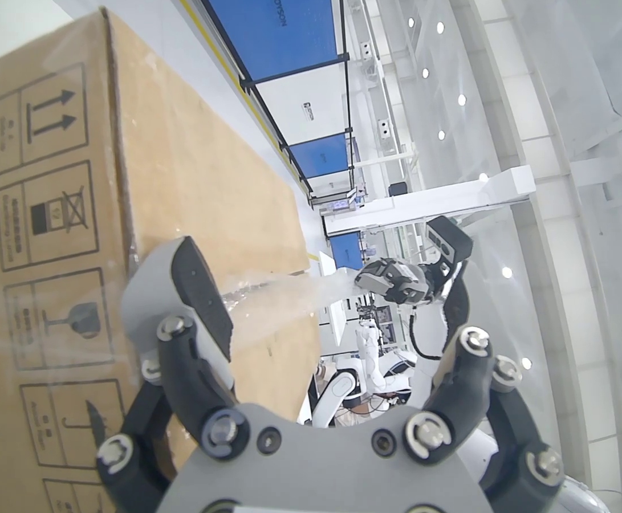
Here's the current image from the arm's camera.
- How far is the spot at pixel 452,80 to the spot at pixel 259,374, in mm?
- The distance separating the spot at pixel 452,80 and the spot at pixel 259,374 is roughly 8156 mm.
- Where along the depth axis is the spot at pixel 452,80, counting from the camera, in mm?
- In this image, the depth of the spot at pixel 452,80 is roughly 6170 mm.
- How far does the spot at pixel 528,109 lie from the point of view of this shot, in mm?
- In camera coordinates, the spot at pixel 528,109 has a depth of 5217 mm.
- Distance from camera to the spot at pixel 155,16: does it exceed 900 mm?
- yes
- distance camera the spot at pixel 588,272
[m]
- In camera coordinates, the spot at pixel 588,272 has a depth of 4.431 m.
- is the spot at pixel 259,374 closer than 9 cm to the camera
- no
